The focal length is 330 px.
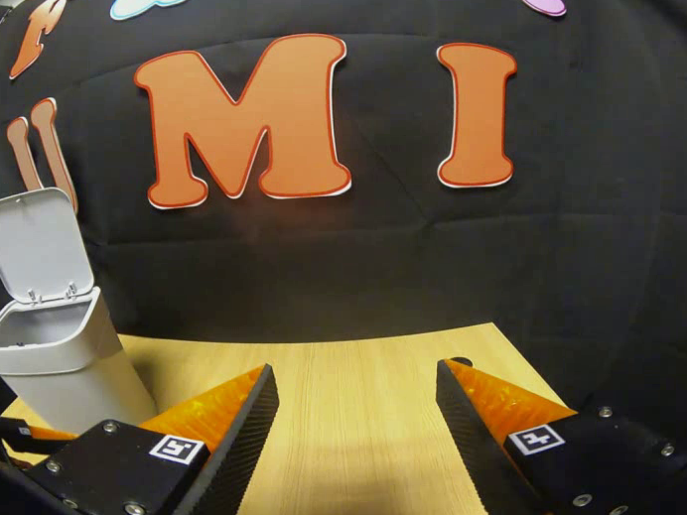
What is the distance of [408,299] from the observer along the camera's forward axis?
65.9 cm

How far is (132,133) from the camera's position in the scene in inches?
17.02

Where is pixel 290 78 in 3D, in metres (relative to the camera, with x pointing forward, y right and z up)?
(0.413, -0.083, 0.311)

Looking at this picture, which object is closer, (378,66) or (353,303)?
(378,66)

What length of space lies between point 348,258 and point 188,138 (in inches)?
14.92

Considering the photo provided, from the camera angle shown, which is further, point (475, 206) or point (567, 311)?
point (567, 311)

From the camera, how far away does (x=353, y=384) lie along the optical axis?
584mm

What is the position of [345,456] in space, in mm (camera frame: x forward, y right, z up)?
(412, 4, -362)

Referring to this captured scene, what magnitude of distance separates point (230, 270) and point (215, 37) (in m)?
0.488

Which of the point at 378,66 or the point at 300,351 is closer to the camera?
the point at 378,66

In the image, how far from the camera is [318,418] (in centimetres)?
50.1

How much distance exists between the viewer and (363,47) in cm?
40.1

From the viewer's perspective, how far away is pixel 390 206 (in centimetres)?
54.7

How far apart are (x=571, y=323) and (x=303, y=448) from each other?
74.8 cm

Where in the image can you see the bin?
(55,352)

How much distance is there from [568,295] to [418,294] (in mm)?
434

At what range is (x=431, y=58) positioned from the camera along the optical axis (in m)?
0.415

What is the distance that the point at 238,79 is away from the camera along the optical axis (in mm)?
408
